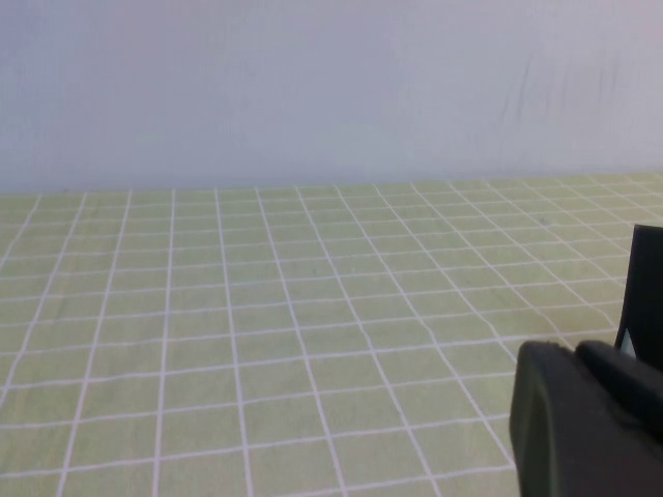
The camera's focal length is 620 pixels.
Which one is more in the foreground, the surface at column 327, row 18 or the surface at column 451, row 258?
(1) the surface at column 451, row 258
(2) the surface at column 327, row 18
=> (1)
40 cm: is the surface at column 574, row 196 farther than that from the camera?
(1) No
(2) Yes
=> (2)
I want to know how far the surface at column 382, row 468 is from the camera.
(1) 36 cm
(2) 73 cm
(3) 149 cm
=> (1)
Calculate the distance from the surface at column 131, row 245 to the surface at column 479, row 114.
(1) 25 cm
(2) 48 cm
=> (2)
